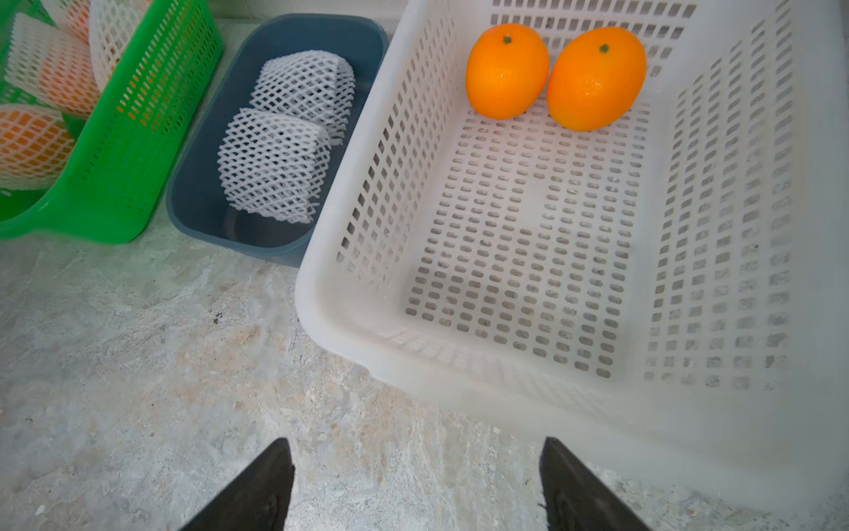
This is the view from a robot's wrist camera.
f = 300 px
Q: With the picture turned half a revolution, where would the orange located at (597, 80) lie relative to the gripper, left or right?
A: left
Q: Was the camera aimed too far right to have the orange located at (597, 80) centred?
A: no
